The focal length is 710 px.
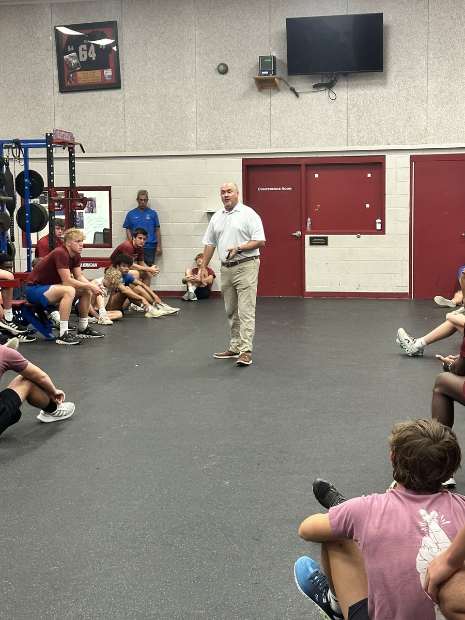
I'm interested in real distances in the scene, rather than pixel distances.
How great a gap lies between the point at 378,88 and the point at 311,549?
9807 mm

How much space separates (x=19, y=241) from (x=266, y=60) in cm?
538

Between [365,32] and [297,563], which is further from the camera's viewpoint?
[365,32]

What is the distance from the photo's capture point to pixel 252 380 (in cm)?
569

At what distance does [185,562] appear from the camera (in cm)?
265

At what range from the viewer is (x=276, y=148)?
1169 centimetres

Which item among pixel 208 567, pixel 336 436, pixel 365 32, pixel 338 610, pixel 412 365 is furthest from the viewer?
pixel 365 32

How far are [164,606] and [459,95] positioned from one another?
409 inches

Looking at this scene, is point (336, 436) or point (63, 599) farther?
point (336, 436)

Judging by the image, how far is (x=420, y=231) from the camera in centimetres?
1138

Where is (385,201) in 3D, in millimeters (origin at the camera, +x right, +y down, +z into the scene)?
(2449, -1736, 11422)

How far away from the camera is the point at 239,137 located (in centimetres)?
1181

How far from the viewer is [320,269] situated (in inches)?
463

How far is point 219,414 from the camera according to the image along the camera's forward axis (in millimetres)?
4691

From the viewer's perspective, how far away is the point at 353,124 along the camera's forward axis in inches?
450

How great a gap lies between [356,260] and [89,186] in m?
4.80

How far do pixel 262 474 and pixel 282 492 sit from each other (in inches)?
10.2

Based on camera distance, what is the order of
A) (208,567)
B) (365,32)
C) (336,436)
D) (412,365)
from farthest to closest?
(365,32)
(412,365)
(336,436)
(208,567)

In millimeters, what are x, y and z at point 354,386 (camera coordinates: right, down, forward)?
(918, 579, 5371)

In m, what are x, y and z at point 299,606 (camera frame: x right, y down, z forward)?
(0.22, 0.98, 2.35)

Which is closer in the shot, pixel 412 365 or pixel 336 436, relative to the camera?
pixel 336 436

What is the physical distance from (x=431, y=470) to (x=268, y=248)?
1026cm

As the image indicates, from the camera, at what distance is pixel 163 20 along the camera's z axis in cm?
1184
